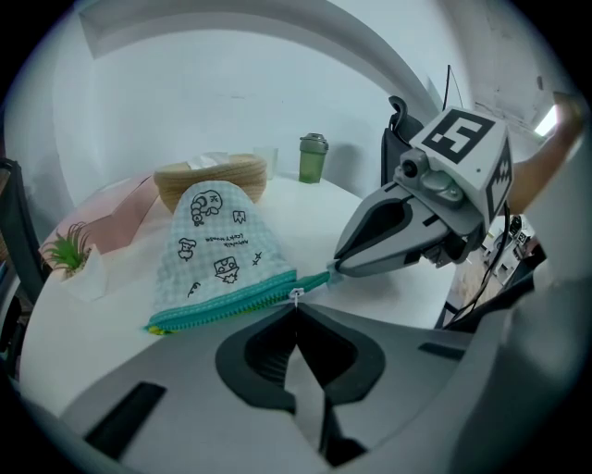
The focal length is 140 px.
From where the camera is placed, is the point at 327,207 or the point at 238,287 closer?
the point at 238,287

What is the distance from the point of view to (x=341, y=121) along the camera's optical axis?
1.832ft

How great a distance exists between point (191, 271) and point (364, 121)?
0.96 m

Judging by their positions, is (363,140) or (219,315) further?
(363,140)

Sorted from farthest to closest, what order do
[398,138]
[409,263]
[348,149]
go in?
[348,149]
[398,138]
[409,263]

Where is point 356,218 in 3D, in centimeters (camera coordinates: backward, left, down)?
(-15.1, -7.0, -2.1)

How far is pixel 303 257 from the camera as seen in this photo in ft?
0.58

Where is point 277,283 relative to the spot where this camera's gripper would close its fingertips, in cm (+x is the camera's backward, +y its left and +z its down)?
(-2.0, 2.5, -0.7)

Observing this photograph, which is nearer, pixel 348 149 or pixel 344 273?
pixel 344 273

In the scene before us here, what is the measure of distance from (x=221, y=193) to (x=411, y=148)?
781 millimetres

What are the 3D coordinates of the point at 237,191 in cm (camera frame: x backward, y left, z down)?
(-17.8, 7.8, -6.1)

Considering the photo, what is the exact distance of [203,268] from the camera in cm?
12.3

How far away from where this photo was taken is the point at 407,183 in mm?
115

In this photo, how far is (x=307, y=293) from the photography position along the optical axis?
0.14 metres

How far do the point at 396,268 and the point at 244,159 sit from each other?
1.071 ft

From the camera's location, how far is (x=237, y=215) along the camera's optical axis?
172 mm

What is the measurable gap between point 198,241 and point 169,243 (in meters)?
0.03

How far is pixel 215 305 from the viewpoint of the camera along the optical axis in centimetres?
10.2

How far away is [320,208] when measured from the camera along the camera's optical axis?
0.30 m

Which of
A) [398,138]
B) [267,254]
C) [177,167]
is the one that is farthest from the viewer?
[398,138]

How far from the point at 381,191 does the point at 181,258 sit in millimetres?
229

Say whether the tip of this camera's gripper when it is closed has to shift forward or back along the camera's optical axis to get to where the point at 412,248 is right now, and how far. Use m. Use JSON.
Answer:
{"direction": "back", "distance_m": 0.019}

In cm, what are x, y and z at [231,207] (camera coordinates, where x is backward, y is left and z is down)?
(-16.8, 8.1, -3.6)

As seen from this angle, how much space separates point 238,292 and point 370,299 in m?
0.14

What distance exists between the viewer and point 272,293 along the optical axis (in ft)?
0.41

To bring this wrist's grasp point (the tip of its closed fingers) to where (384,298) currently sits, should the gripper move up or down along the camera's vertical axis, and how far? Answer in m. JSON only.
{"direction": "down", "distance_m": 0.020}

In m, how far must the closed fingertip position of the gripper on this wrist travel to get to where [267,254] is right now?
0.07
